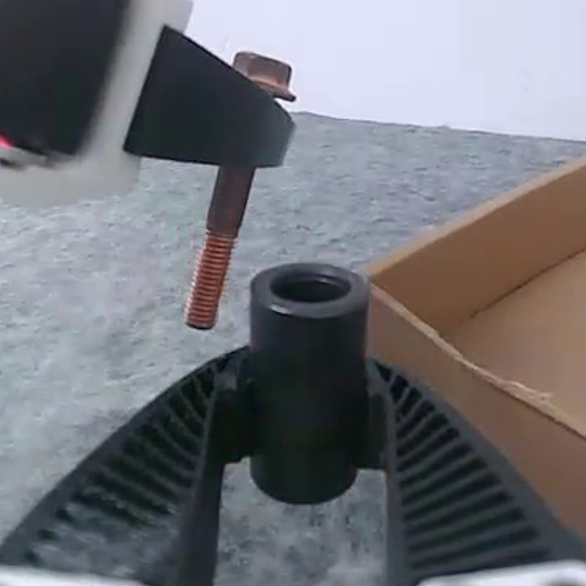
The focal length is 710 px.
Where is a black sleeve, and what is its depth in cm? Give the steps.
Location: (309, 320)
Opposite edges: (302, 502), (309, 263)
Size in the image = sqrt((309 - 302)**2 + (502 - 263)**2) = 239 px
True size ~ 3.8 cm
Distance = focal length * true size / size in the image = 710 * 3.8 / 239 = 11.3 cm
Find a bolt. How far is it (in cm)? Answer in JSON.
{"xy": [219, 244], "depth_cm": 18.8}
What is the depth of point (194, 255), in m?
0.338
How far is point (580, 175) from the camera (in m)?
0.284
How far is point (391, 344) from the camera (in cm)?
20.9
